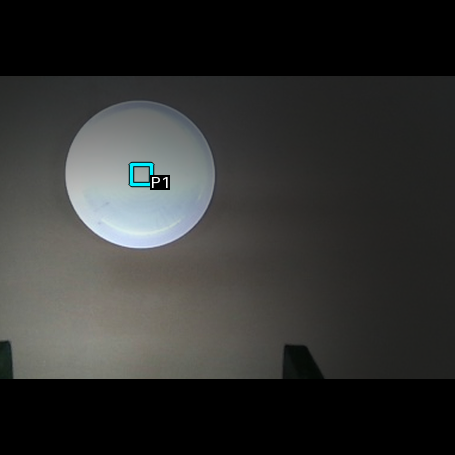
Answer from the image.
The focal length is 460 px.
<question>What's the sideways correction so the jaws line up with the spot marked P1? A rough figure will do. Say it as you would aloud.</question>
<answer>Thirty-seven millimetres to the left</answer>
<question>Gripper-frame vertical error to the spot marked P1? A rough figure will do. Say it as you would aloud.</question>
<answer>Twenty-seven millimetres up</answer>
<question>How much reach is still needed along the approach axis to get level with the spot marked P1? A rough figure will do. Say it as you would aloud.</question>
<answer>Four hundred thirty-three millimetres</answer>
